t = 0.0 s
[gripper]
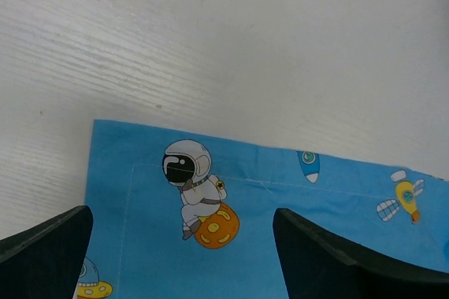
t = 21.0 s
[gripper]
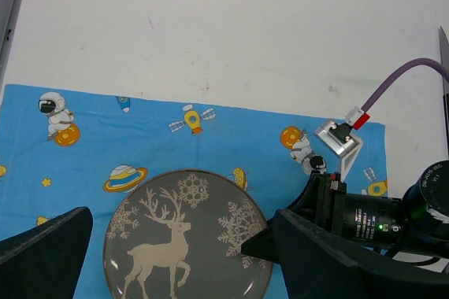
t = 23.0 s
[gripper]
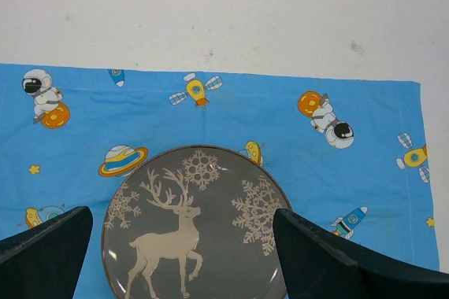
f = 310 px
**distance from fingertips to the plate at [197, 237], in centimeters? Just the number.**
20.1

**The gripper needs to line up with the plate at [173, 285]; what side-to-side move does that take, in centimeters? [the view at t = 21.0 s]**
left by 2.0

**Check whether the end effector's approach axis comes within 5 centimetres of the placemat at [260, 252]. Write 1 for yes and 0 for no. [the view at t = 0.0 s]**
0

